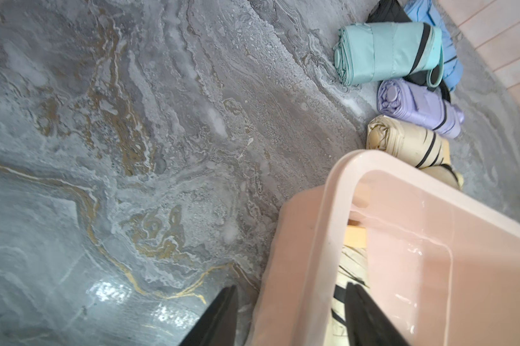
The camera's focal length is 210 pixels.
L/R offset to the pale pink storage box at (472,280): 22.1 cm to the right
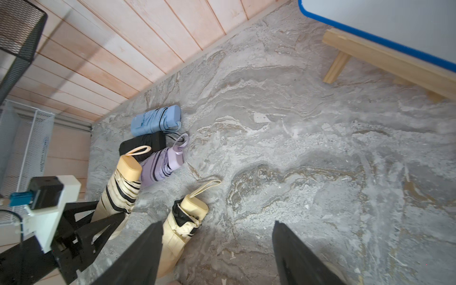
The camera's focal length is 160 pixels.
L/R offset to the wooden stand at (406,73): 20.0 cm to the right
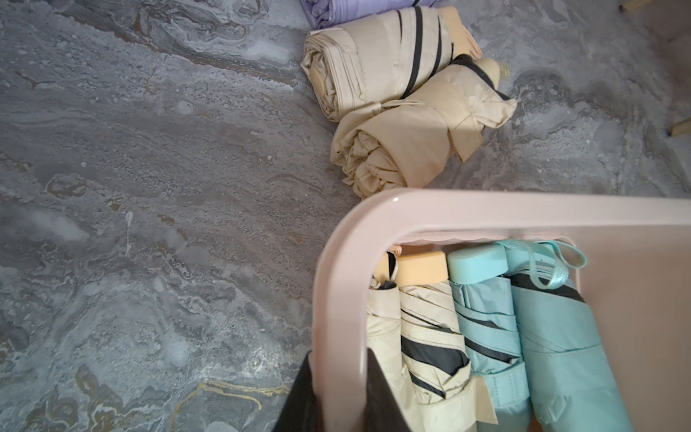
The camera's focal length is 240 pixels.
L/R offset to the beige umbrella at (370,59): 2.3 cm to the right
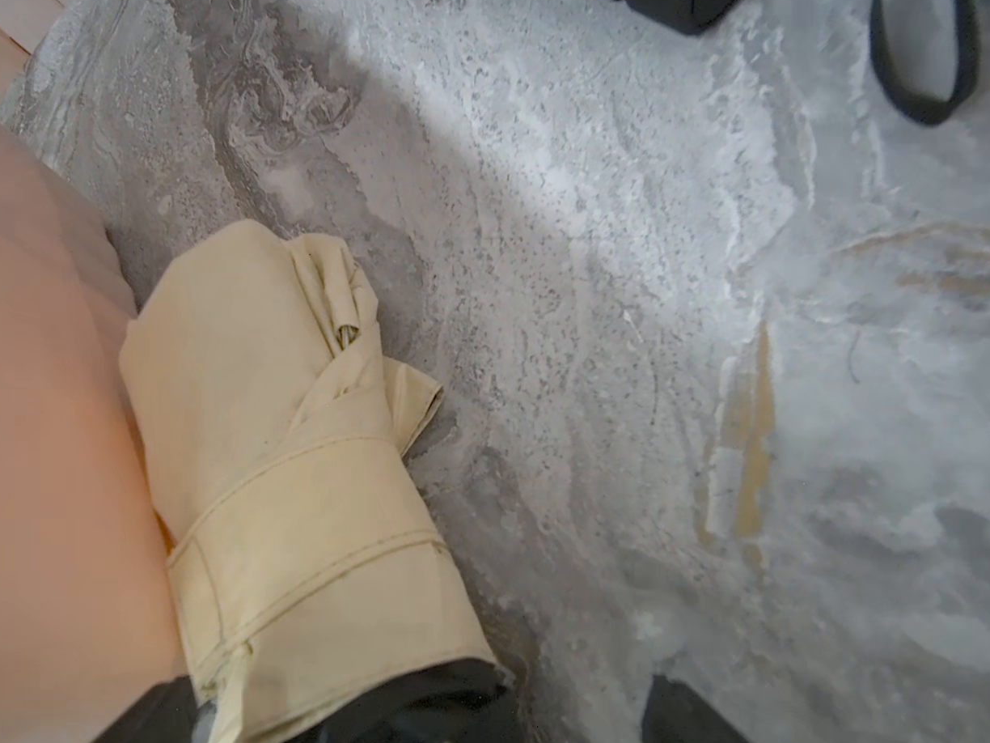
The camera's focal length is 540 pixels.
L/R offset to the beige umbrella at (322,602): 2.2 cm to the left
